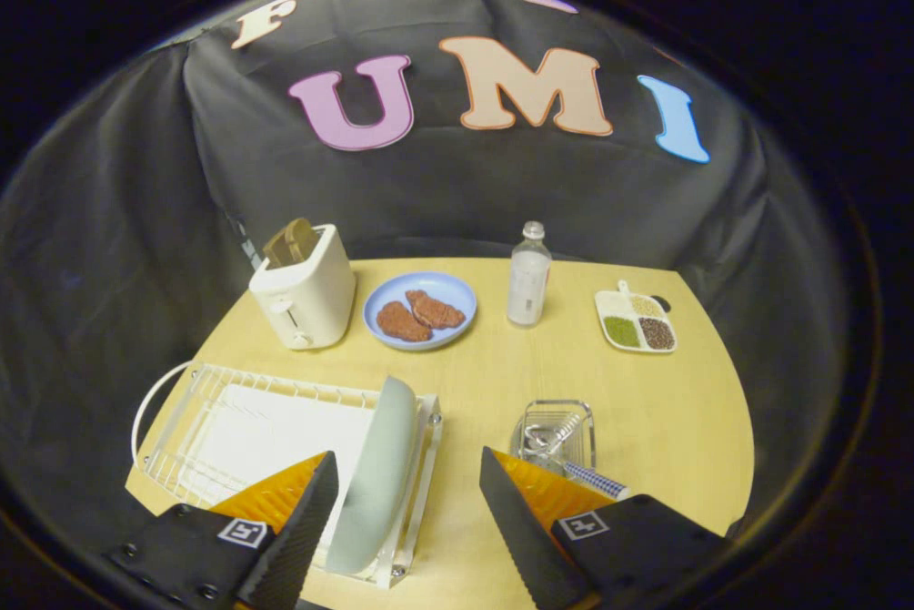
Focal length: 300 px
(1) With the camera turned upside down around its lens axis, which side of the white toaster would the bottle at (528,256) be on, right or left?
Solution: Left
(2) If I crop a thin strip at a time from the left side, which of the white toaster or the bottle at (528,256) stays in the picture longer?
Solution: The bottle
